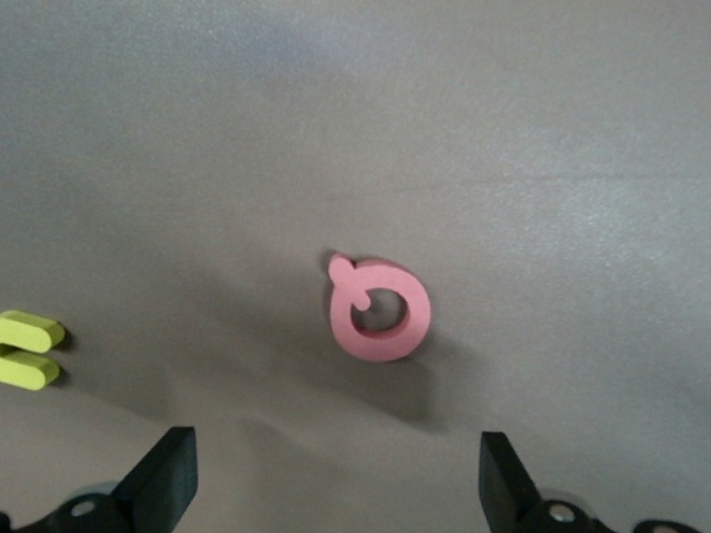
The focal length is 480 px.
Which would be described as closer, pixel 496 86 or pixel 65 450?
pixel 496 86

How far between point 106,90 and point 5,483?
0.149 meters

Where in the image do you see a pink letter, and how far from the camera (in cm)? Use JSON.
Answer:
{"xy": [379, 308], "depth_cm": 16.0}

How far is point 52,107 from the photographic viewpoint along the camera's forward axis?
148 mm

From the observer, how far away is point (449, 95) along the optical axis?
143mm

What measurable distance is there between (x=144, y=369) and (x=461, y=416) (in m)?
0.112

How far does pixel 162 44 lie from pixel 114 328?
0.093 metres

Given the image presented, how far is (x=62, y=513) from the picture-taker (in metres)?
0.103

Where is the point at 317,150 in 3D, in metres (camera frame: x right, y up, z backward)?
(-0.012, 0.035, -0.149)

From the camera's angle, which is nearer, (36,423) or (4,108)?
(4,108)

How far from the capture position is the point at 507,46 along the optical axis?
0.140 metres

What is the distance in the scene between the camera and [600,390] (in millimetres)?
165

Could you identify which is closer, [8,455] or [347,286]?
[347,286]

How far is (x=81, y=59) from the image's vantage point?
144 millimetres

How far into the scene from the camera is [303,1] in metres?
0.139

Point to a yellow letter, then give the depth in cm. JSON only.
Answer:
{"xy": [19, 348], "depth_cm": 16.7}

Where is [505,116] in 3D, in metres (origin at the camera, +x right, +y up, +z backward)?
(0.045, 0.045, -0.144)

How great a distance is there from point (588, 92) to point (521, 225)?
4.4 centimetres

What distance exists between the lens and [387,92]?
14.4cm
